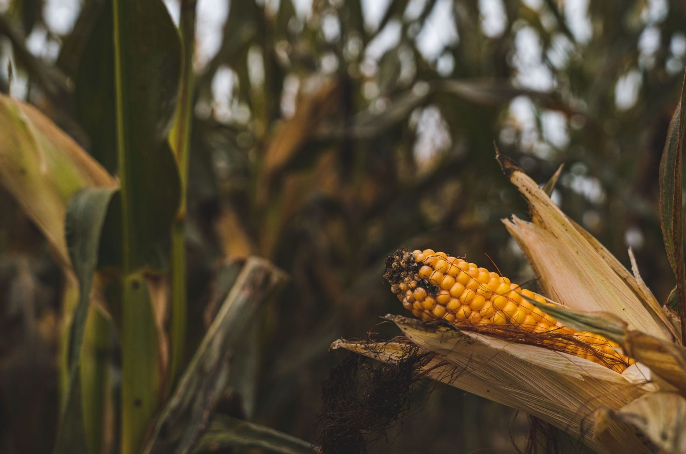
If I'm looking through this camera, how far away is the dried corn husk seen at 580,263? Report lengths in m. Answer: Maybe 0.372 m.
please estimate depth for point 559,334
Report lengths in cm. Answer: It's roughly 34.9 cm from the lens.
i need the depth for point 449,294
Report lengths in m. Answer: The depth is 0.347 m.
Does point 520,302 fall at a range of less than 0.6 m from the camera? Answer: Yep
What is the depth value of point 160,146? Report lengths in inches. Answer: Roughly 18.4 in from the viewpoint.
